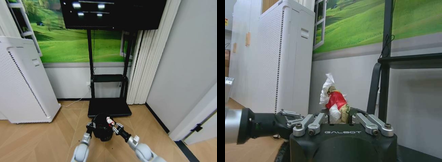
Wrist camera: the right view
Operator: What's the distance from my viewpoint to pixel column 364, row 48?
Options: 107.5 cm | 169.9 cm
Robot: 107.5 cm
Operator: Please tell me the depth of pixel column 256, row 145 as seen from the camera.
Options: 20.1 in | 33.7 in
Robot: 33.7 in
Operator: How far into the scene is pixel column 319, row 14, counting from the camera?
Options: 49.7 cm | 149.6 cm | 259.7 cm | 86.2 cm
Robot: 149.6 cm
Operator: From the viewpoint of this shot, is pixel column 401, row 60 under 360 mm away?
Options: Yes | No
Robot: No
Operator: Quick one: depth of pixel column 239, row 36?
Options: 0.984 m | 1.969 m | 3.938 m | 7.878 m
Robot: 1.969 m
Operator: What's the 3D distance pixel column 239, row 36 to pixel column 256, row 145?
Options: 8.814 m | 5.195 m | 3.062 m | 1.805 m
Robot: 1.805 m
